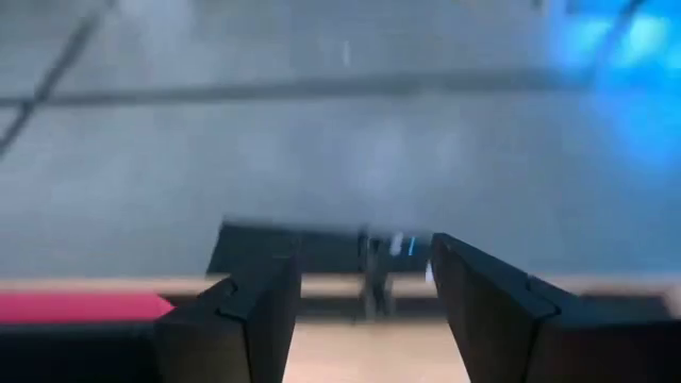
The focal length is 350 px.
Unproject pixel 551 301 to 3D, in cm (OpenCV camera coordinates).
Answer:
(4.0, 2.1, 6.4)

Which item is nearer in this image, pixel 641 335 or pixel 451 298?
pixel 641 335

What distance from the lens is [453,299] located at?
3.57 inches

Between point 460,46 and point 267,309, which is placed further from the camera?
point 460,46

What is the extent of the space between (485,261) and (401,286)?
0.766ft

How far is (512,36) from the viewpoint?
518 mm

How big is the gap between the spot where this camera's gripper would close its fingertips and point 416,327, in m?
0.211

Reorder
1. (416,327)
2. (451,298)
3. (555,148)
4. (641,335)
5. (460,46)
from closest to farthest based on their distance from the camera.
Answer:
(641,335) → (451,298) → (416,327) → (555,148) → (460,46)

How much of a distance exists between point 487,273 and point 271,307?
0.157 ft

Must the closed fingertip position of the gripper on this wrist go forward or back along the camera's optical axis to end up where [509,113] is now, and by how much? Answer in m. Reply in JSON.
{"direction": "forward", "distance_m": 0.317}

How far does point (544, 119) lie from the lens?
41.8 cm

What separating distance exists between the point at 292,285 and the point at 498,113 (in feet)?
1.360

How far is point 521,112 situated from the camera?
42.7 cm

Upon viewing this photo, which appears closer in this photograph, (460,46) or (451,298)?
(451,298)

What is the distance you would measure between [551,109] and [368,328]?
13.86 inches

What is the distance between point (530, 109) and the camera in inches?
16.92

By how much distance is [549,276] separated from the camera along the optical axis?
1.006 feet

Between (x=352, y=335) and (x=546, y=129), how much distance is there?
32.8cm

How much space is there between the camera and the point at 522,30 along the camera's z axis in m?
0.526

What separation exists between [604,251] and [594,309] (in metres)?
0.326

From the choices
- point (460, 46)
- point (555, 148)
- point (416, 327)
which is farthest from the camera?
point (460, 46)

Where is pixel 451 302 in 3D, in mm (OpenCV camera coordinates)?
(30, 30, 92)

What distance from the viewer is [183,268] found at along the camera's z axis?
1.043 ft

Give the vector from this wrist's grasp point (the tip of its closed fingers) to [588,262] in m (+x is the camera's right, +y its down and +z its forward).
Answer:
(0.218, 0.049, 0.204)

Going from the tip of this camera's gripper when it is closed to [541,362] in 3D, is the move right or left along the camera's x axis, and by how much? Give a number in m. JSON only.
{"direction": "right", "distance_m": 0.024}

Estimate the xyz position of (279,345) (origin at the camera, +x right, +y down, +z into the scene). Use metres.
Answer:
(-0.014, 0.036, 0.080)

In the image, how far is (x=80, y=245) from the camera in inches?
13.20
